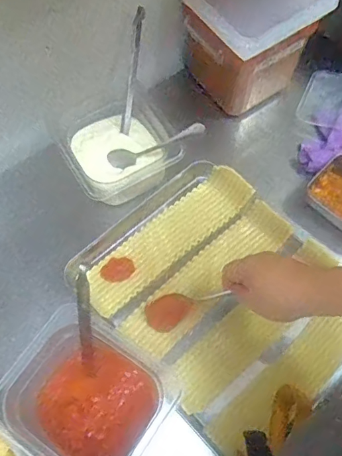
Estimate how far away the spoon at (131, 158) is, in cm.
71.0
